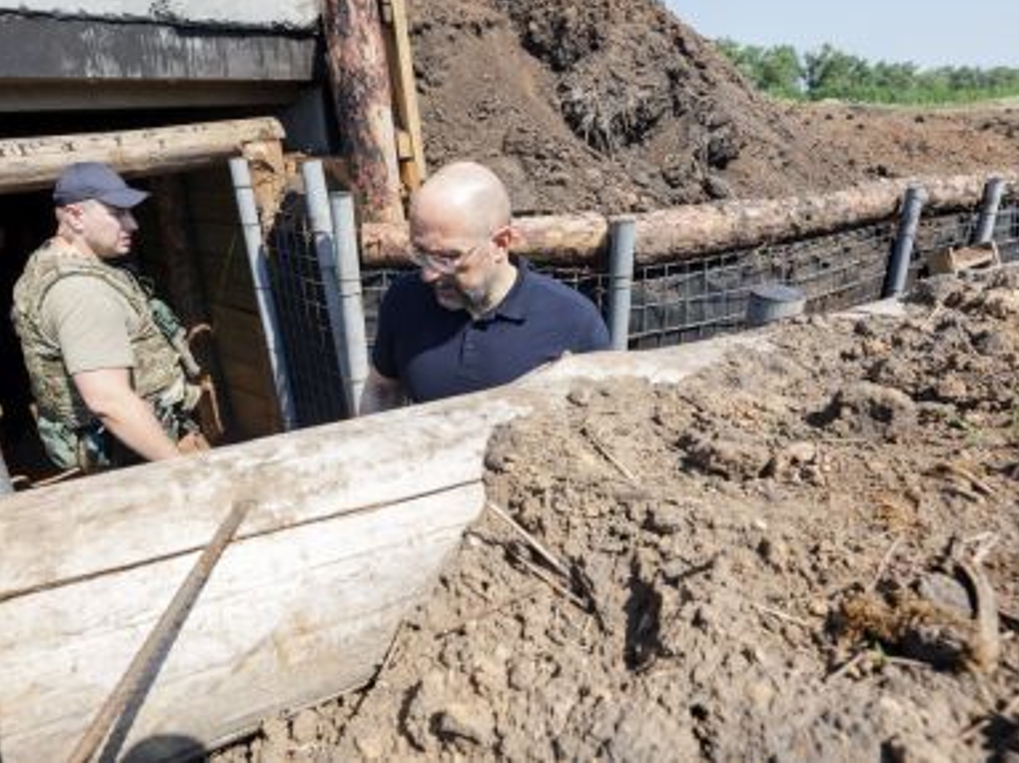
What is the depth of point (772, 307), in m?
2.788
